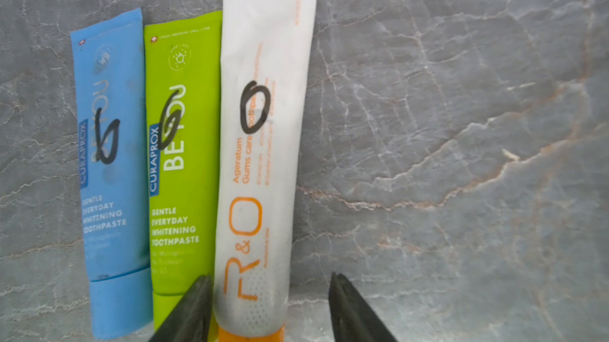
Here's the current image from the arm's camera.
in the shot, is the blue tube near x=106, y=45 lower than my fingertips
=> No.
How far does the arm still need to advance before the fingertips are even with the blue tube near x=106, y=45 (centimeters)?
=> Looking down the gripper's axis, the fingertips are behind the blue tube near x=106, y=45 by 8.2 cm.
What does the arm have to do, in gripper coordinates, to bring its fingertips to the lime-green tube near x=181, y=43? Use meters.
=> Measured from the fingertips in the tool frame, the lime-green tube near x=181, y=43 lies 0.047 m to the left, 0.076 m up and 0.076 m forward.
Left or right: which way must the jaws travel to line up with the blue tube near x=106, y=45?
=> The lateral correction needed for the blue tube near x=106, y=45 is to the left.
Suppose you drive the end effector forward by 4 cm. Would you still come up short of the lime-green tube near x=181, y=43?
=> yes
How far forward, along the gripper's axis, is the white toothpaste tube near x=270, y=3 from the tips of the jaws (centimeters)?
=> For the fingertips to be even with the white toothpaste tube near x=270, y=3, the arm must advance 7.4 cm.
